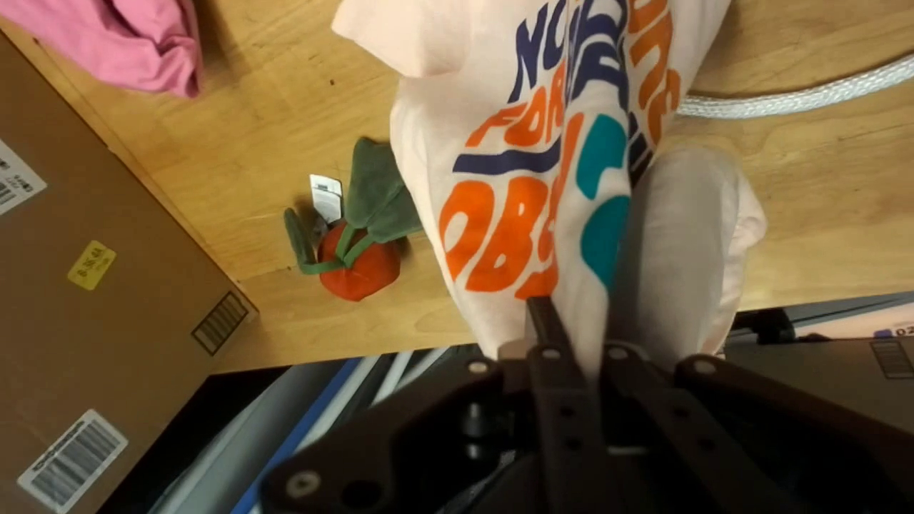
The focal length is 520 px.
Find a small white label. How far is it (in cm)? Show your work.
Pixel: (61, 475)
Opposite edges: (54, 443), (93, 482)
Size in the image = sqrt((93 - 54)^2 + (482 - 443)^2) = 55 px
Physical size ≈ 4.9 cm
Distance = focal length * physical size / size in the image = 520 * 4.9 / 55 = 46.3 cm
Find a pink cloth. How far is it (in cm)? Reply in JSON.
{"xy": [128, 38], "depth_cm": 39.2}
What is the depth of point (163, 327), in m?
0.567
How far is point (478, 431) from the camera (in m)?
0.121
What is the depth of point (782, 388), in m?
0.113
